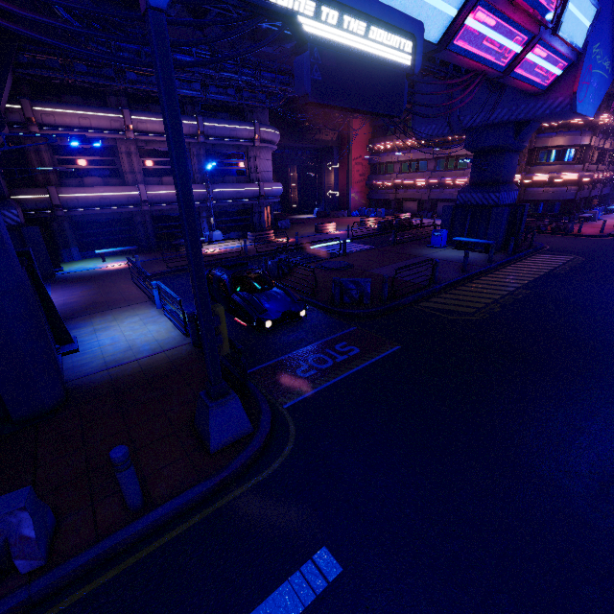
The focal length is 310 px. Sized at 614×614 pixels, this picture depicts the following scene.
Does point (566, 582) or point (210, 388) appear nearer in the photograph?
point (566, 582)

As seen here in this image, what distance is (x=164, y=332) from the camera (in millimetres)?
10016

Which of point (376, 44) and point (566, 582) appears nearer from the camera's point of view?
point (566, 582)

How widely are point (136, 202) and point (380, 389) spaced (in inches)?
886

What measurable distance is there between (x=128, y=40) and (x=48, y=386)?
22.4ft

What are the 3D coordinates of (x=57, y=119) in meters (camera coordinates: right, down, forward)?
(-14.91, -11.19, 18.31)

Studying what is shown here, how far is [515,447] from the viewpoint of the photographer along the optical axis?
217 inches

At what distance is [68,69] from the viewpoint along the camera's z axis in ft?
53.9

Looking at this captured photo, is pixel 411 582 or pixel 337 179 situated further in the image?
pixel 337 179

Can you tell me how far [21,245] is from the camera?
1600 centimetres

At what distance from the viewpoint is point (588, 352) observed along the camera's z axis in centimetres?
842

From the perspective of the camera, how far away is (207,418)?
211 inches

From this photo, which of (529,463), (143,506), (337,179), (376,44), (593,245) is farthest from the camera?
(337,179)

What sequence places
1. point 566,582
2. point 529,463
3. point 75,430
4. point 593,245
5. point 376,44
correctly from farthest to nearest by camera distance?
point 593,245 → point 75,430 → point 376,44 → point 529,463 → point 566,582

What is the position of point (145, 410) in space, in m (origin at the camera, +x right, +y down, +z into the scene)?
(-3.41, 2.18, 6.48)

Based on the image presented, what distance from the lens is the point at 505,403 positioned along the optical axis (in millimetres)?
6617

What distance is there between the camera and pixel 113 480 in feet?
16.2

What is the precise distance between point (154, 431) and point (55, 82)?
23.9 metres

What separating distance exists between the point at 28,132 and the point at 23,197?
3.72 m

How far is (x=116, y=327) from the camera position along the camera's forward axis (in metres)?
10.5

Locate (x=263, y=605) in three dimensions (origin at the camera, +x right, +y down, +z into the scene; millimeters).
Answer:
(-504, 3449, 3543)

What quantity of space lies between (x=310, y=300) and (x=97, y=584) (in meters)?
9.71

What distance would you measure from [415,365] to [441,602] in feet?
16.9
